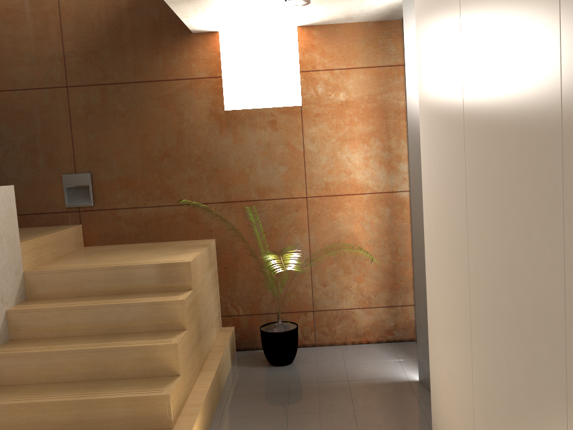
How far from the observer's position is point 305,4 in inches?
144

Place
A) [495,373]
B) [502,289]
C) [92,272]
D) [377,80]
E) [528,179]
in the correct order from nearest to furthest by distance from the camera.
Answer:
[528,179]
[502,289]
[495,373]
[92,272]
[377,80]

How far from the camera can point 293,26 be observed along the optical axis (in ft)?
14.5

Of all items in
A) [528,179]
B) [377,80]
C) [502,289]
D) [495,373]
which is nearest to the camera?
[528,179]

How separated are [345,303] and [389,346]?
482 mm

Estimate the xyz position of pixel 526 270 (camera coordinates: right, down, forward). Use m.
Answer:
(0.66, 0.15, 1.57)

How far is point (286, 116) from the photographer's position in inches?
176

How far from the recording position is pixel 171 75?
176 inches

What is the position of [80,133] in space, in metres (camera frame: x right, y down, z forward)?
(-1.61, -0.64, 4.54)

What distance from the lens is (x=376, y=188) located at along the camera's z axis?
4.51 metres

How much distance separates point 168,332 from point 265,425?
779 millimetres

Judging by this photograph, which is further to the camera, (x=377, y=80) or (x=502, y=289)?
(x=377, y=80)

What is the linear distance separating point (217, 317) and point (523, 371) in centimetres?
311

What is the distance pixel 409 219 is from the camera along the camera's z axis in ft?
14.9

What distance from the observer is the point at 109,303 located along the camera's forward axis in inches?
134

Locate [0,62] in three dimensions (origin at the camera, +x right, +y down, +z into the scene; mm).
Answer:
(-2212, -1182, 4505)

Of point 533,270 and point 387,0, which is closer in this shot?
point 533,270

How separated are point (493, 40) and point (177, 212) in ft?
10.7

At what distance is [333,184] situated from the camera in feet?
14.8

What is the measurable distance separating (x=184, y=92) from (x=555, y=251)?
141 inches

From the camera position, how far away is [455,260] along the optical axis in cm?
233

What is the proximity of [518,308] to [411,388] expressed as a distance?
2231mm

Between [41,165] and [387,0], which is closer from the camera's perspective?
[387,0]
